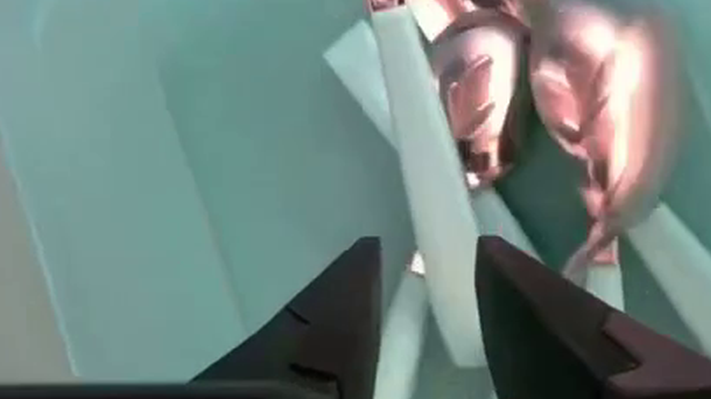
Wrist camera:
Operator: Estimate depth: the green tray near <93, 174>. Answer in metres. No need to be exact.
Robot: 0.23 m
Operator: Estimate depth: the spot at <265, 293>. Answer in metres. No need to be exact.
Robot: 0.21 m
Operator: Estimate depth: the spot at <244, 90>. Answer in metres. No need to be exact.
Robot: 0.20 m
